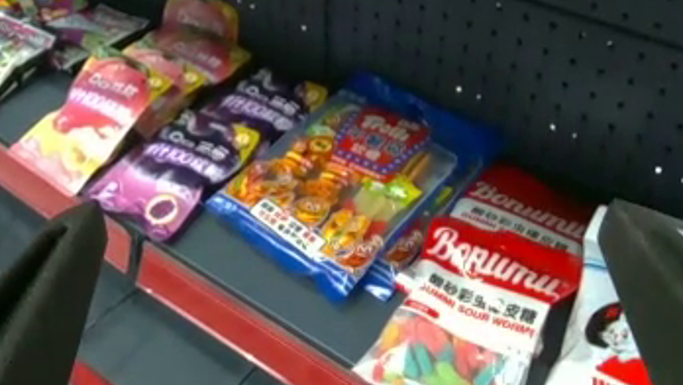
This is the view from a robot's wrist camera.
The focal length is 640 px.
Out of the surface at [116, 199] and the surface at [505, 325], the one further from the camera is the surface at [116, 199].
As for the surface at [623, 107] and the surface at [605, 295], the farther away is the surface at [623, 107].
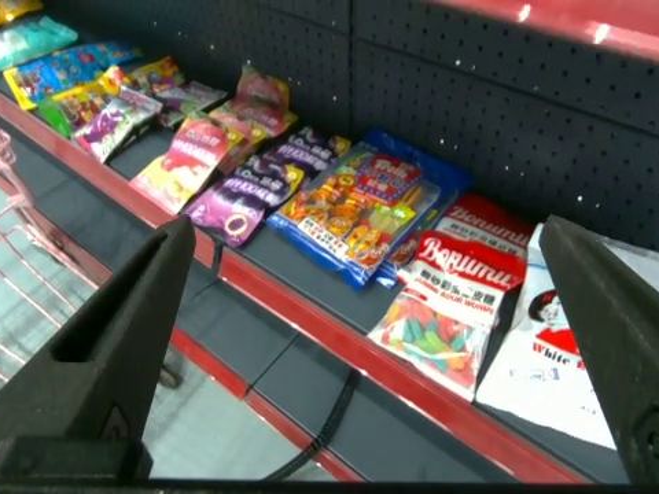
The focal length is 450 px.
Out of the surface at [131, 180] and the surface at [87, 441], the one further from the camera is the surface at [131, 180].
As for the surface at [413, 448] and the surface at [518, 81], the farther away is the surface at [413, 448].
